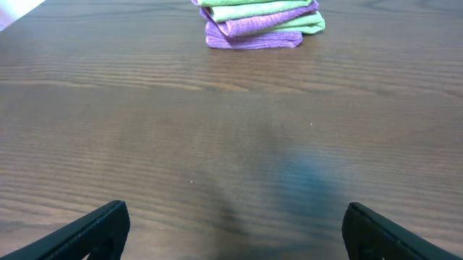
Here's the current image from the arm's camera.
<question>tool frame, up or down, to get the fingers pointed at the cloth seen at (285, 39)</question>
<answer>up</answer>
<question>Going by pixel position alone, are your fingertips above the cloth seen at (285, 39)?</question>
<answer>no</answer>
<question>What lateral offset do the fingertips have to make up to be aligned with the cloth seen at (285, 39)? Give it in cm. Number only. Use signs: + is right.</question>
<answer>8.0</answer>
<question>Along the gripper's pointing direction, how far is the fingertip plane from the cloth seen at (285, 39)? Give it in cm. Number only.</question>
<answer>31.4</answer>
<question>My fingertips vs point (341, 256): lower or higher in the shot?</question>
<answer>higher</answer>
